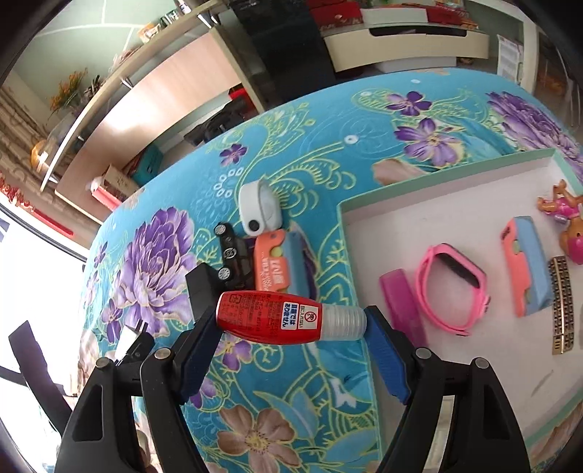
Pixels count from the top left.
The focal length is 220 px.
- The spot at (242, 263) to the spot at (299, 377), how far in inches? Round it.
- 4 inches
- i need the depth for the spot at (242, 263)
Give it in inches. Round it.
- 7 inches
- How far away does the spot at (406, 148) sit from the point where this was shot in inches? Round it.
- 8 inches
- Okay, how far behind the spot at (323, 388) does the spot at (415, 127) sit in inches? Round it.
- 2 inches
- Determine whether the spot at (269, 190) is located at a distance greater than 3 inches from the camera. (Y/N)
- Y
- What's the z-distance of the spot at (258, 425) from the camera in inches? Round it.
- 5 inches
